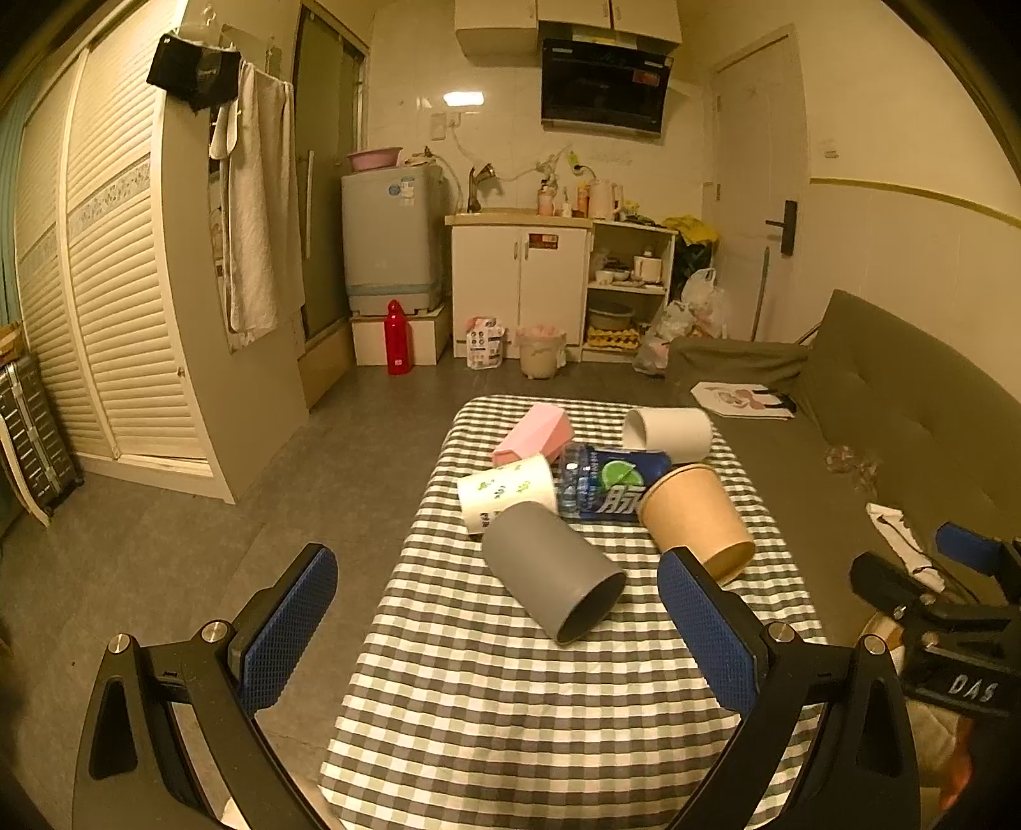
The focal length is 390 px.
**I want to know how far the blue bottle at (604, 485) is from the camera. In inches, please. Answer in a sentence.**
Measured from the camera, the blue bottle at (604, 485) is 13.9 inches away.

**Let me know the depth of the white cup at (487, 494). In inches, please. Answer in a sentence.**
The distance from the camera to the white cup at (487, 494) comes out to 13.2 inches.

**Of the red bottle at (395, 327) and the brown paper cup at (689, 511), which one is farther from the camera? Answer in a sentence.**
When the brown paper cup at (689, 511) and the red bottle at (395, 327) are compared by camera distance, the farther is the red bottle.

